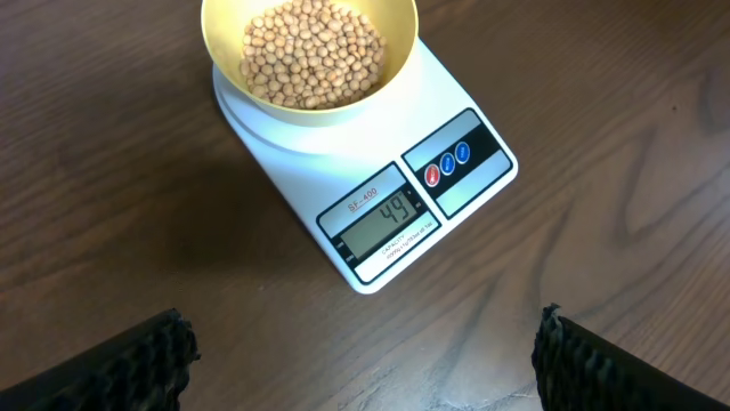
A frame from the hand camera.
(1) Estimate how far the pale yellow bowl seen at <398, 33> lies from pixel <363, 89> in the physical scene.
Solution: 3.9 centimetres.
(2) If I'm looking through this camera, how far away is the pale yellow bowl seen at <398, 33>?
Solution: 22.4 centimetres.
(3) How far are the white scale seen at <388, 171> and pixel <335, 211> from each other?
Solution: 4.5 centimetres.
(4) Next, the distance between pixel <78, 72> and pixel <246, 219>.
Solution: 16.7 centimetres.
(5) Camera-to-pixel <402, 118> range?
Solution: 25.8 centimetres.
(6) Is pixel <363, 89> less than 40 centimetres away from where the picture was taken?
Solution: Yes.
